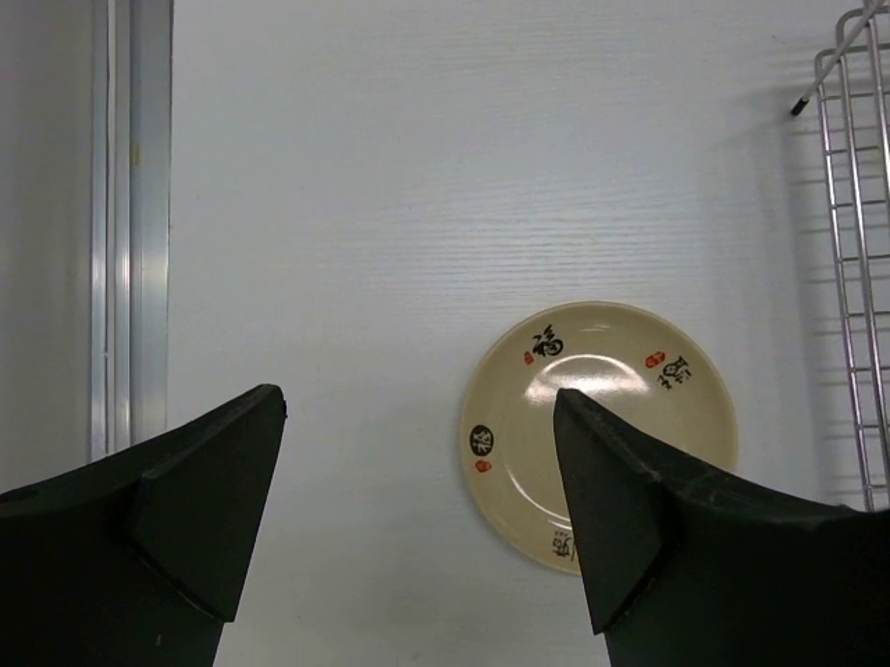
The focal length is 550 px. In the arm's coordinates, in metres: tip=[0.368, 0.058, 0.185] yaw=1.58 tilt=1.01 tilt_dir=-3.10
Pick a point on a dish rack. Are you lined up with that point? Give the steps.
Dish rack: pixel (864, 291)
Where the gripper would land if lowered straight down: (443, 402)
Gap right in the image ≈ 0.216 m
Gap up in the image ≈ 0.056 m
Image right, in the arm's axes = (cos(yaw), sin(yaw)) = (cos(1.58), sin(1.58)) = (-0.009, 1.000)
Image up, in the arm's axes = (-sin(yaw), cos(yaw)) = (-1.000, -0.009)
Move = gap right · image right + gap up · image up = 0.216 · (-0.009, 1.000) + 0.056 · (-1.000, -0.009) = (-0.058, 0.215) m
Goal = tip + move = (0.368, 0.058) + (-0.058, 0.215) = (0.310, 0.273) m
Distance to move = √((-0.058)² + 0.215²) = 0.223 m
Lined up (within 0.02 m)? 0.223 ≥ 0.02, so no
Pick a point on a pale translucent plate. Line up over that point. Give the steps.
Pale translucent plate: pixel (616, 353)
Where the gripper would land if lowered straight down: (443, 402)
Gap right in the image ≈ 0.100 m
Gap up in the image ≈ 0.028 m
Image right, in the arm's axes = (cos(yaw), sin(yaw)) = (cos(1.58), sin(1.58)) = (-0.009, 1.000)
Image up, in the arm's axes = (-sin(yaw), cos(yaw)) = (-1.000, -0.009)
Move = gap right · image right + gap up · image up = 0.100 · (-0.009, 1.000) + 0.028 · (-1.000, -0.009) = (-0.029, 0.100) m
Goal = tip + move = (0.368, 0.058) + (-0.029, 0.100) = (0.339, 0.158) m
Distance to move = √((-0.029)² + 0.100²) = 0.104 m
Lined up before moving (within 0.02 m)? 0.104 ≥ 0.02, so no
